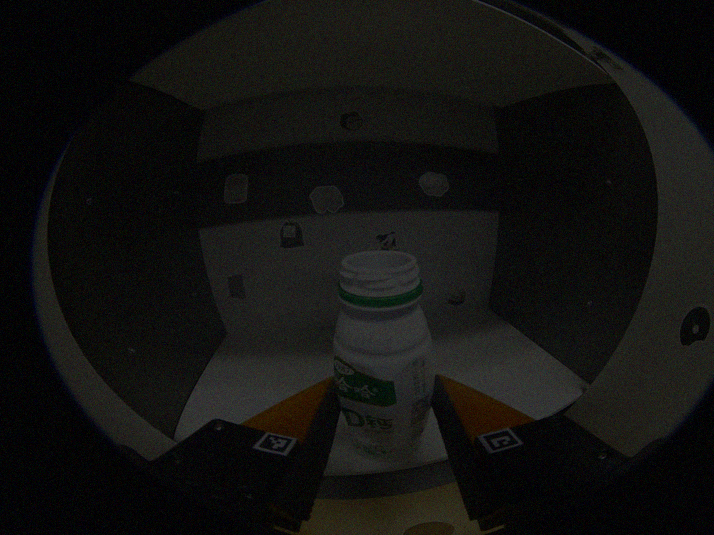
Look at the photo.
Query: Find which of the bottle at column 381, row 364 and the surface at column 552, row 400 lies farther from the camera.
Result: the surface at column 552, row 400
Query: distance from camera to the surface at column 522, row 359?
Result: about 246 mm
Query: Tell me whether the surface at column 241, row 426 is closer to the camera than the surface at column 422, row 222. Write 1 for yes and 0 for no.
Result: 1
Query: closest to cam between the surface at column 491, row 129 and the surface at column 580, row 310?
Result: the surface at column 580, row 310
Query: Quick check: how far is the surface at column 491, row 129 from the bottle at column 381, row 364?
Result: about 452 mm
